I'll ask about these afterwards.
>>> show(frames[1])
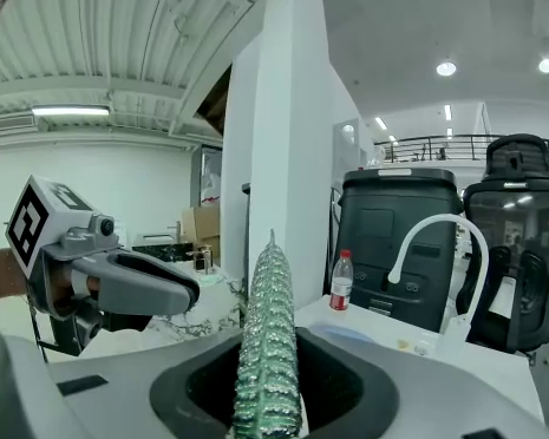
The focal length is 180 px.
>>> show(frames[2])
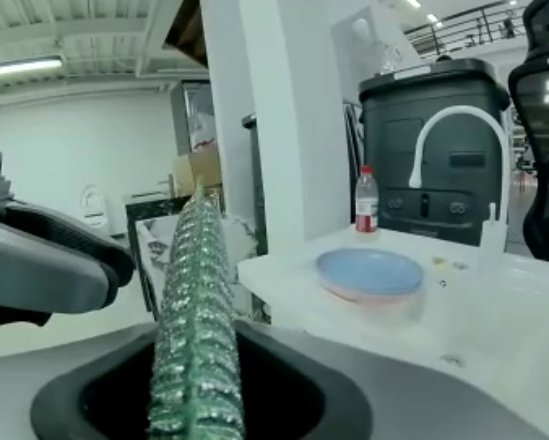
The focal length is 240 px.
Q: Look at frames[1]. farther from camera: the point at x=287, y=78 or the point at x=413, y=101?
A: the point at x=413, y=101
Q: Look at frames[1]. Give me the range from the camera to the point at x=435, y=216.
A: 32 cm
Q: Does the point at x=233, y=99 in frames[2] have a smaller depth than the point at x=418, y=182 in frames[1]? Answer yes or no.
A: no
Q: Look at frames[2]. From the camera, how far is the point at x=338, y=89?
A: 84 cm
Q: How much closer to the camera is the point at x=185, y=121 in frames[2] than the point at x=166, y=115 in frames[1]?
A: 52 cm
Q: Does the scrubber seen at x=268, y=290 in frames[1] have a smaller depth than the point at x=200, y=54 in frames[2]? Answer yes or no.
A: yes
